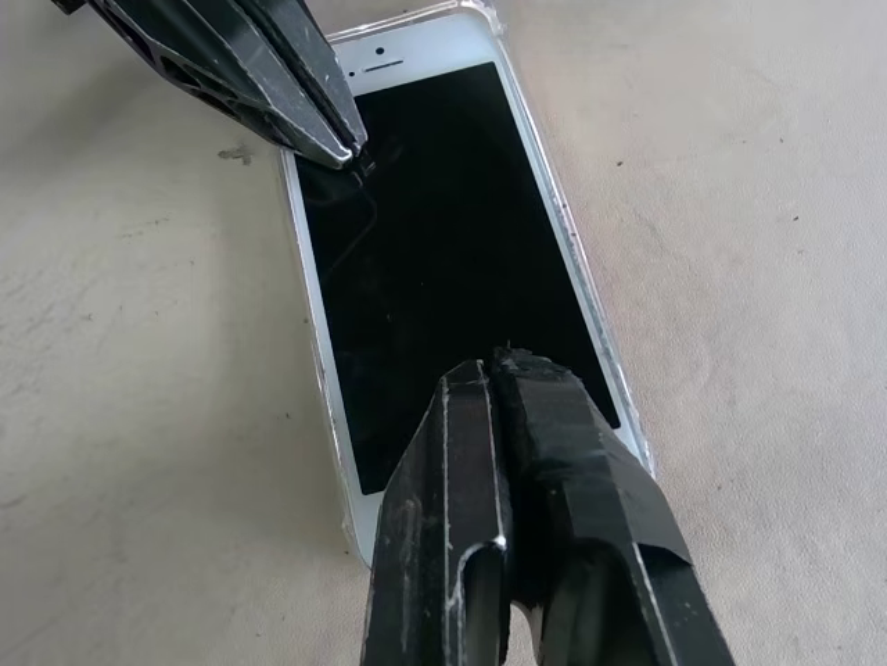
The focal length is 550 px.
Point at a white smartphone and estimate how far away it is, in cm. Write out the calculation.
Pixel: (448, 260)
Edges: (312, 316), (574, 230)
Size in pixels = √((574 - 312)² + (316 - 230)²) = 276 px
Physical size ≈ 5.8 cm
Depth = focal length · physical size / size in pixels = 550 · 5.8 / 276 = 11.6 cm
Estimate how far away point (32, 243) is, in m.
0.127
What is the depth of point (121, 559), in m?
0.105
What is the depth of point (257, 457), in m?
0.108
